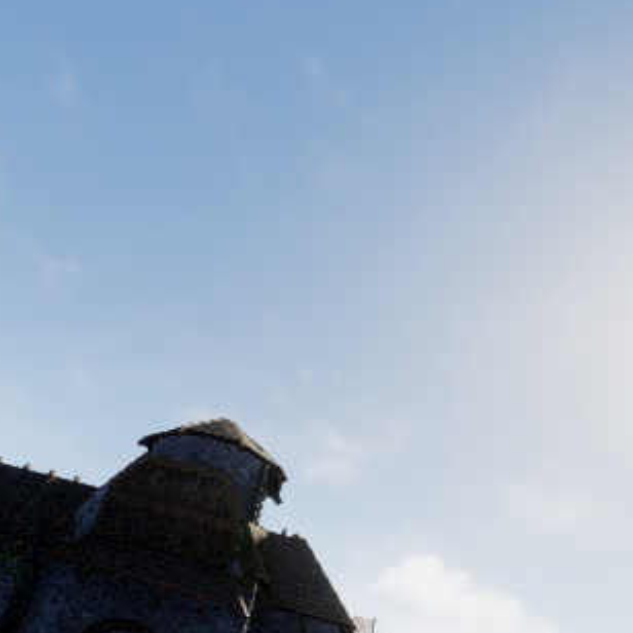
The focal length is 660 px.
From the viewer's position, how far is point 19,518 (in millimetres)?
22010

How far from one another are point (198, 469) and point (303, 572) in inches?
222

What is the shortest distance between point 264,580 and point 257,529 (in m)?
5.20

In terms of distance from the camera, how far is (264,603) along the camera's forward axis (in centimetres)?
1914

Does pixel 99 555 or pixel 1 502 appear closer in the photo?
pixel 99 555

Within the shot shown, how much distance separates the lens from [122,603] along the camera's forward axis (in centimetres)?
1800

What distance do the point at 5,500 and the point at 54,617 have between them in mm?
7072

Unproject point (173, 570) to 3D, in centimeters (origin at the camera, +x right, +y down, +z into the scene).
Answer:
(-430, 777, 1842)

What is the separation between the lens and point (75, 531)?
754 inches

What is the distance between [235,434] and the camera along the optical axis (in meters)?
26.1

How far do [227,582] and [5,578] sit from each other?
846cm

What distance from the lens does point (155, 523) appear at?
64.7ft

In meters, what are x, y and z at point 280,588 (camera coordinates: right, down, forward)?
(-1.29, 9.60, 21.66)

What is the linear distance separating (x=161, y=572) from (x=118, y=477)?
3741mm

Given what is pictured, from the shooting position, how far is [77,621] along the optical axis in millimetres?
17513

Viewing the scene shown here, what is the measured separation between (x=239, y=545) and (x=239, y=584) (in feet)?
3.99

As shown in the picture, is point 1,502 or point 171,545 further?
point 1,502

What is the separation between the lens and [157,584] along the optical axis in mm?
18049

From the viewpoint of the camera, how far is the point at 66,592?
1794cm

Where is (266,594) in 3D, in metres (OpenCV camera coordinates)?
(-1.59, 8.78, 19.31)
